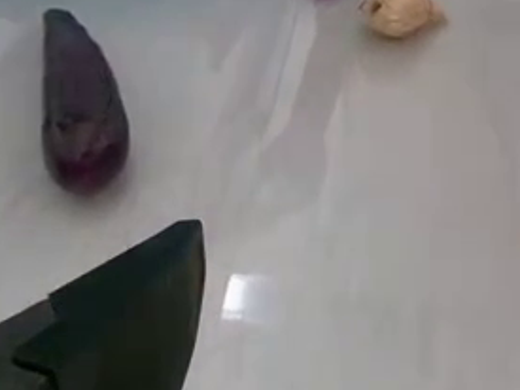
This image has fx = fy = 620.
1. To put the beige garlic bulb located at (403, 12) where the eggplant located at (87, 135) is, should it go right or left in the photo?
left
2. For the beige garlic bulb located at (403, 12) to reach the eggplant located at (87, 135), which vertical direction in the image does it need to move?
down
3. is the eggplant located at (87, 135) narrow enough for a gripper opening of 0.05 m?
yes
